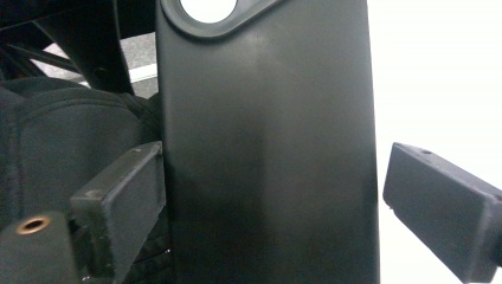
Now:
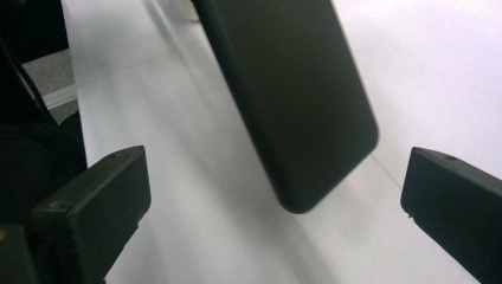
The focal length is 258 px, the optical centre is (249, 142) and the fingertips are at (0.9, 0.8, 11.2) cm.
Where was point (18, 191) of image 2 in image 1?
[114, 152]
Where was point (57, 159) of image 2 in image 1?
[144, 129]
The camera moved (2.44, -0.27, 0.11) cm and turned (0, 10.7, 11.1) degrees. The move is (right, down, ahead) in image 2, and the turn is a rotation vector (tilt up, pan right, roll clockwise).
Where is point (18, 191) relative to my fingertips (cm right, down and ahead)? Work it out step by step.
In image 1: (114, 152)
Lens distortion: small
Without the rotation = (114, 152) rotated by (0, -10.7, -11.1) degrees = (51, 187)
Shift in x = 51 - 18 = 33 px
Pixels from centre = 51 - 249 = -198 px
Depth = (focal length · move right - pixels from centre · move ahead) / shift = (258 · 2.44 - (-198) · 0.11) / 33 = (629.52 - (-21.78)) / 33 = 651.3 / 33 = 19.7 cm
Right of the camera ≈ -17.9 cm
Down from the camera ≈ 3.8 cm
From the fingertips = (right, down, depth) - fingertips = (-17.9, 3.8, 19.7) - (0.9, 0.8, 11.2) = (-18.8, 3.0, 8.5) cm
Between the fingers? no
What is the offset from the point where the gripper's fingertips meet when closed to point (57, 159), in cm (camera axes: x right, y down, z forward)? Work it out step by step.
In image 1: (144, 129)
Lens distortion: small, but the parallax is too slight for a reliable depth
Depth by eye ≈ 23.9 cm
Right of the camera ≈ -18.1 cm
Down from the camera ≈ 1.5 cm
From the fingertips = (right, down, depth) - fingertips = (-18.1, 1.5, 23.9) - (0.9, 0.8, 11.2) = (-19.0, 0.7, 12.7) cm
Between the fingers? no
